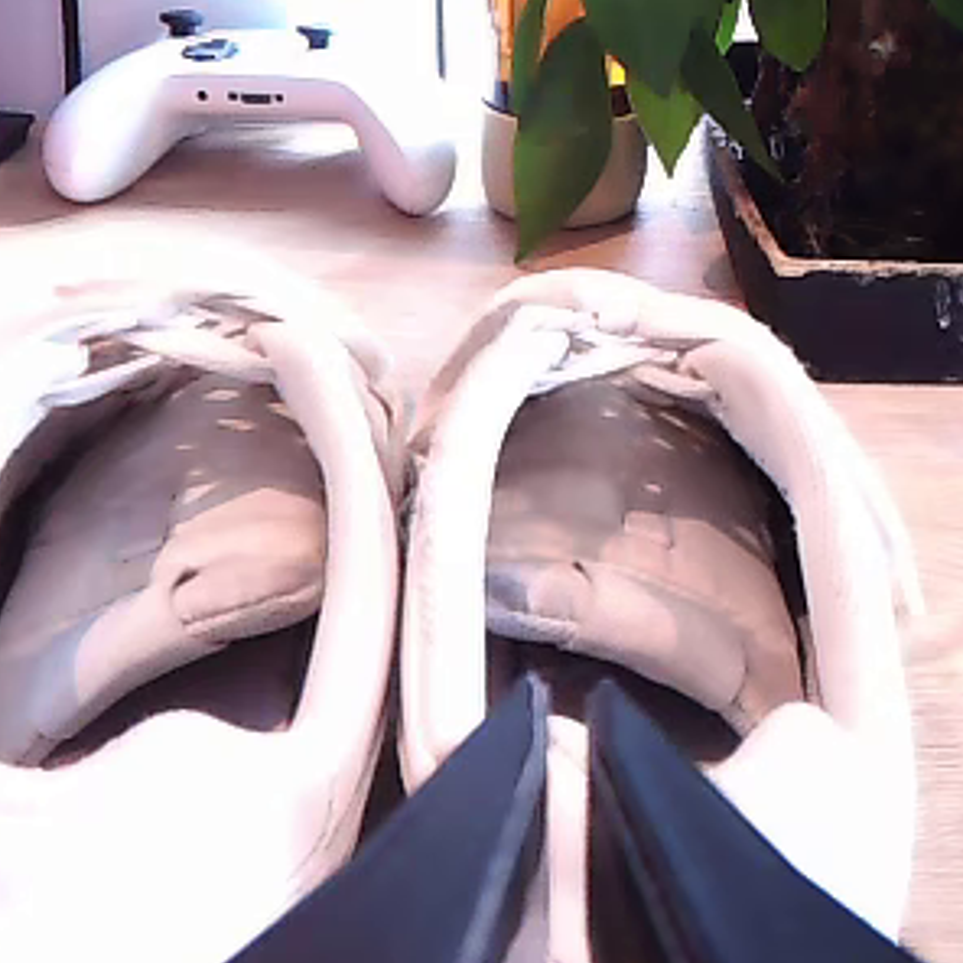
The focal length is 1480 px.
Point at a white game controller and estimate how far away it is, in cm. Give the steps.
Location: (190, 82)
Edge pixels: (57, 110), (457, 125)
Size in the image = √((457 − 57)² + (125 − 110)²) = 400 px
Real size ≈ 15.0 cm
Distance = focal length × real size ÷ size in the image = 1480 × 15.0 ÷ 400 = 55.5 cm
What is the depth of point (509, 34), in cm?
51.6
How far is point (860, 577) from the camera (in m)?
0.238
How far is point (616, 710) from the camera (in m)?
0.122
